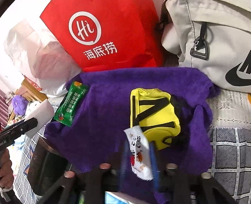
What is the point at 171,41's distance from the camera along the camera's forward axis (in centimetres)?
18.5

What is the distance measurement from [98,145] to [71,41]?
0.806 ft

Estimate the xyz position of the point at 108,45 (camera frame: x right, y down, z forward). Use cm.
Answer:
(-3.7, -11.6, 21.9)

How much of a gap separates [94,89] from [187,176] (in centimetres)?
29.3

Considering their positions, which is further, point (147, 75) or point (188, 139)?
point (147, 75)

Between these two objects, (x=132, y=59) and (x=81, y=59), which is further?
(x=81, y=59)

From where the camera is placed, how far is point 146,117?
17.7cm

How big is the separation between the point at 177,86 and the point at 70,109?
26.1 cm

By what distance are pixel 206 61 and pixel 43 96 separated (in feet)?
3.455

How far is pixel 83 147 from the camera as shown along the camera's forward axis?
0.210 metres

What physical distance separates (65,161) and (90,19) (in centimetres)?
28.8

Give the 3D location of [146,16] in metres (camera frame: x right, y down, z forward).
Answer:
(0.033, -0.159, 0.170)

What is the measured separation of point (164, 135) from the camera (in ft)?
0.461

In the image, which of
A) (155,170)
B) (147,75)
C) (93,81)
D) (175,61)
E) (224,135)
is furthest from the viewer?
(93,81)

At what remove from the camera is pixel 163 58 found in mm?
251

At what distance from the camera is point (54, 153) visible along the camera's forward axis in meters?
0.184

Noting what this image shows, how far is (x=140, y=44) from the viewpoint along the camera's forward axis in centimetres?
19.6

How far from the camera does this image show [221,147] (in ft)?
0.369

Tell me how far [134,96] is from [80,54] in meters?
0.189

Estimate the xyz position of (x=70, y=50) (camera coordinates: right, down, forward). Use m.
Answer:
(-0.151, -0.140, 0.270)

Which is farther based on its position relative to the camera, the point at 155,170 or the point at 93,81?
the point at 93,81

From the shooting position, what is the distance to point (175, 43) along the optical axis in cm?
18.2

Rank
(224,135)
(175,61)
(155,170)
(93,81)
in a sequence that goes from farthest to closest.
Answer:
(93,81) > (175,61) > (224,135) > (155,170)
